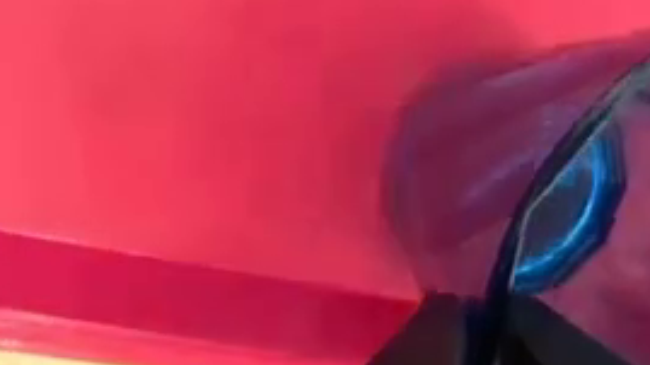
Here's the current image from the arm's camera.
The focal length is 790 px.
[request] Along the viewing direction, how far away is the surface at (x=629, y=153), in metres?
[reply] Roughly 0.175 m from the viewpoint.
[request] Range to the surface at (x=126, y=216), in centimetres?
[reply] Maybe 20.2 cm.
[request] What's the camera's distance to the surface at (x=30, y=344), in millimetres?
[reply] About 184 mm from the camera.
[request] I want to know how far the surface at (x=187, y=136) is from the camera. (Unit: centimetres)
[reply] Estimated at 20.0 cm.
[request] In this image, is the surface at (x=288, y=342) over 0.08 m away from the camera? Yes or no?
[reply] Yes.
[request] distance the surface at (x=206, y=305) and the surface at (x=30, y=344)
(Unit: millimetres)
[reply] I'd say 40 mm.
